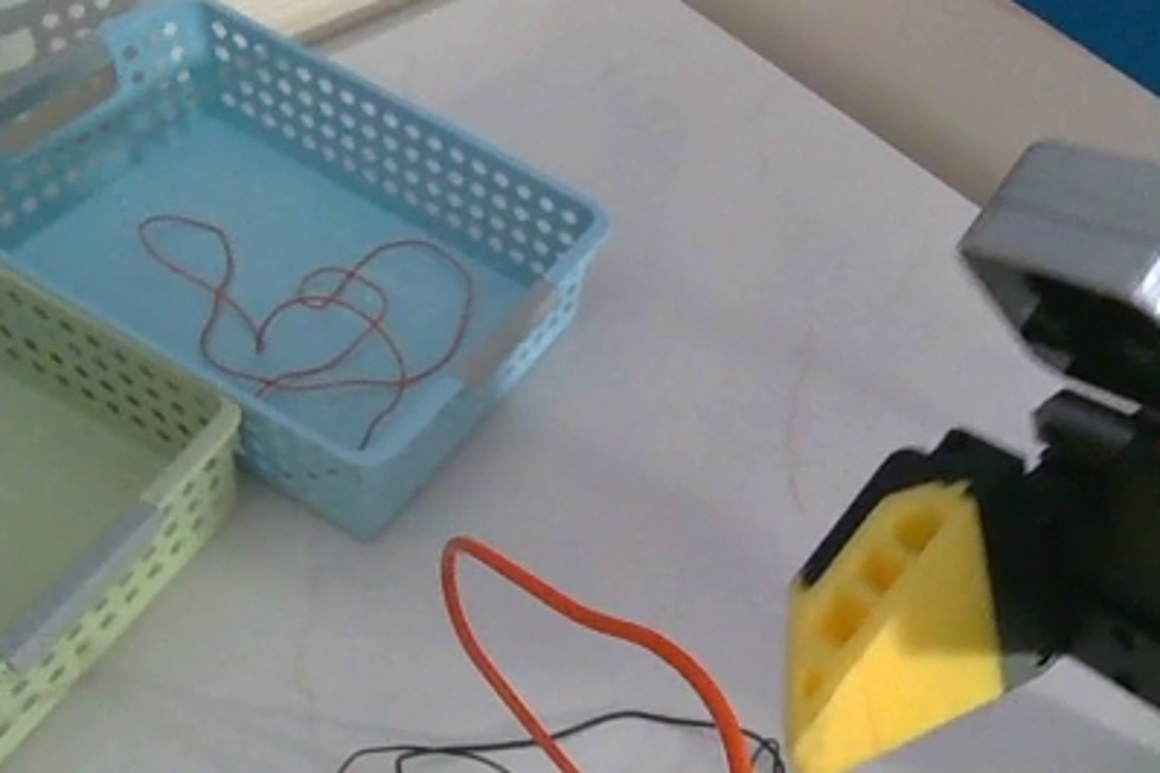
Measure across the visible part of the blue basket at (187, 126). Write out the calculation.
Real size: about 29.4 cm
Opposite edges: (53, 58), (498, 395)
Size in the image = sqrt((498 - 53)^2 + (395 - 58)^2) = 558 px
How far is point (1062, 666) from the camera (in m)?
0.610
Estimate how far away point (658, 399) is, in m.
0.656
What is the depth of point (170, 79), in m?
0.657
